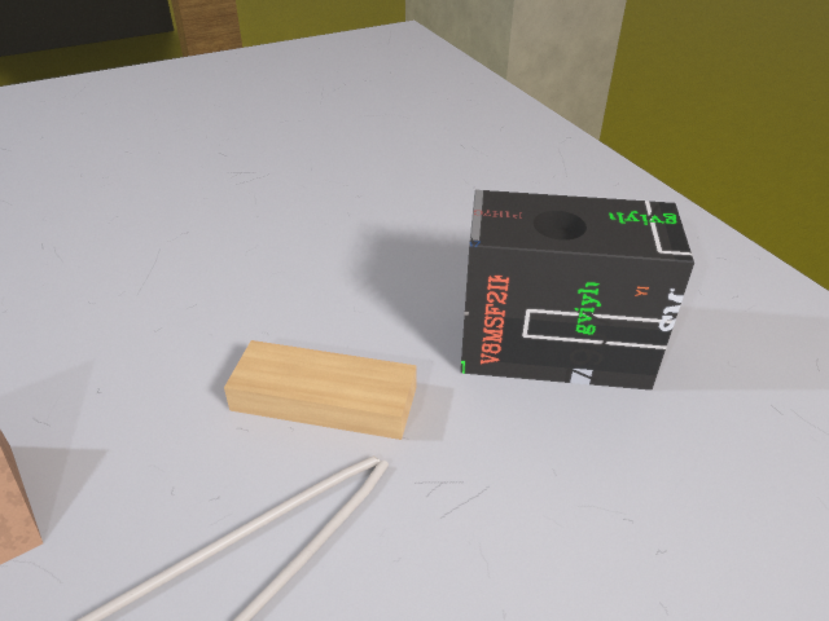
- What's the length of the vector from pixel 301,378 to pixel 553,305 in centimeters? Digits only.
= 10.2
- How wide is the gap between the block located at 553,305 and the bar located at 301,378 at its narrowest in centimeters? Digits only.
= 2.1
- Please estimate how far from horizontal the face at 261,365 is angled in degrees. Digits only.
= 0
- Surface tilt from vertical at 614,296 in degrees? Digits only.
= 0
